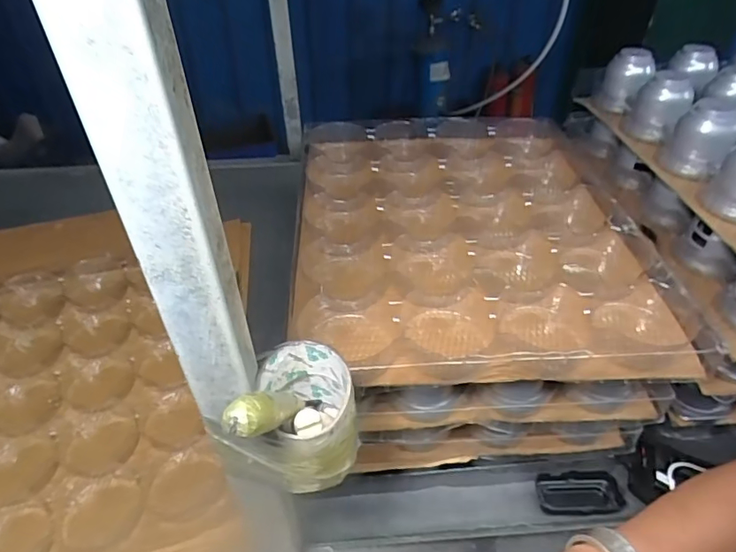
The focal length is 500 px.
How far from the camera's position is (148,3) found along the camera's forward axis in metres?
0.207

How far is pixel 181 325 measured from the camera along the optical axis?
309 millimetres

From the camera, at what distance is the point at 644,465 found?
0.675 metres

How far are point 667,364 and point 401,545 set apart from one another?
1.282ft

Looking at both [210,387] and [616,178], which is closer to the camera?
[210,387]

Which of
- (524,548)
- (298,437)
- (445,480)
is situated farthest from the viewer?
(445,480)

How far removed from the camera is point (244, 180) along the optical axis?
1386 mm

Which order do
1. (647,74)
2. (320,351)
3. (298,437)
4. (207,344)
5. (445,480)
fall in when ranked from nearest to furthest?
(207,344), (298,437), (320,351), (445,480), (647,74)

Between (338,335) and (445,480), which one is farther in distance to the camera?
(445,480)

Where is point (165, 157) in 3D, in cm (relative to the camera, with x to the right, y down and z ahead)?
(-9.4, -5.5, 23.4)

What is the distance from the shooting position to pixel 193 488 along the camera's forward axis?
68.1cm

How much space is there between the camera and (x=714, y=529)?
0.344 m

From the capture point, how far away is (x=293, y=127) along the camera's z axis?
56.05 inches

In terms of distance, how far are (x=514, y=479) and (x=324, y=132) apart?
0.660 metres

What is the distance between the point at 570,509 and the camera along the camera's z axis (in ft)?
2.220

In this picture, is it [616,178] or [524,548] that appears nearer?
[524,548]

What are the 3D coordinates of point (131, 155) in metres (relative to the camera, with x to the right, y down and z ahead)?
(-0.110, -0.056, 0.234)

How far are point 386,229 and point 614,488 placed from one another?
1.555ft

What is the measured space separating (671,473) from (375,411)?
1.322 feet

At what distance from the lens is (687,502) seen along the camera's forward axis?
36.6 centimetres

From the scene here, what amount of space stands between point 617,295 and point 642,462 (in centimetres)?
24.9

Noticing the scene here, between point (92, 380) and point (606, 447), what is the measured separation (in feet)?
2.606

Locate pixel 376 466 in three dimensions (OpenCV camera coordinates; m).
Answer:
(0.011, 0.244, 0.642)
